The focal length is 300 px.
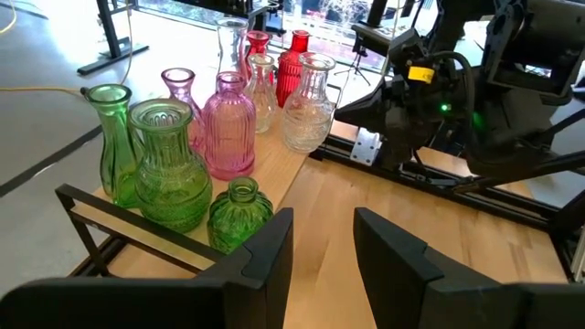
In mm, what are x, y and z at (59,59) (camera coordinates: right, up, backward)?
(-2057, 942, -2556)

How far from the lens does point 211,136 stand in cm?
34.3

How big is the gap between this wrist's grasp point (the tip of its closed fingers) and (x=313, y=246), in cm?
40.4

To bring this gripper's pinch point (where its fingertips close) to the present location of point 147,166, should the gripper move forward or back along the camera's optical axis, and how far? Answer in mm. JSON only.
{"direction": "forward", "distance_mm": 156}

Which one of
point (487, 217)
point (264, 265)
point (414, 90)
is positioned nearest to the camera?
point (264, 265)

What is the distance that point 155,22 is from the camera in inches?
138.61

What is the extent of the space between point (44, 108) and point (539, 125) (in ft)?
8.767

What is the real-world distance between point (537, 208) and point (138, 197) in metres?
0.754

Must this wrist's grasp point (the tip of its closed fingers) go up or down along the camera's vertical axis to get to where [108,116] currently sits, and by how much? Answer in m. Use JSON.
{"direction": "up", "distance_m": 0.065}

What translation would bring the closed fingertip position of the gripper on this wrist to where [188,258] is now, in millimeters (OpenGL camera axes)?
(-113, -68, -174)

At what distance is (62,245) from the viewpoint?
1.320 metres

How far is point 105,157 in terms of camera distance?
293 millimetres

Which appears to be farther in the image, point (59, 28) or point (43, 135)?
point (59, 28)

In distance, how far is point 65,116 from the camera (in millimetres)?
2003

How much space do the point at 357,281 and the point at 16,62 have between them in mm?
3262

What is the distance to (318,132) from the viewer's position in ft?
1.407

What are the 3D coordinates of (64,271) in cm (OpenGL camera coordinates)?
(-97.5, -44.1, -123.6)

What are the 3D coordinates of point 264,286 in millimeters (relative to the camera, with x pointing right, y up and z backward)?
(-6, -23, -56)

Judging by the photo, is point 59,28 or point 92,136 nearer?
point 92,136

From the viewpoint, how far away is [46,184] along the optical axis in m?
1.561

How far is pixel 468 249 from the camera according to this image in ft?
1.771

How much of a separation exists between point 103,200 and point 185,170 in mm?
100

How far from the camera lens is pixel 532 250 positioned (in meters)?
0.561

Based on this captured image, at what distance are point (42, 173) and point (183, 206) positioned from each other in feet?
6.079

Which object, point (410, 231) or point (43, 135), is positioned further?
point (43, 135)

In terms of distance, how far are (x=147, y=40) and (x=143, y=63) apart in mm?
559

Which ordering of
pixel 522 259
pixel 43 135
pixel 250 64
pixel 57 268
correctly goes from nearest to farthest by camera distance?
pixel 250 64 < pixel 522 259 < pixel 57 268 < pixel 43 135
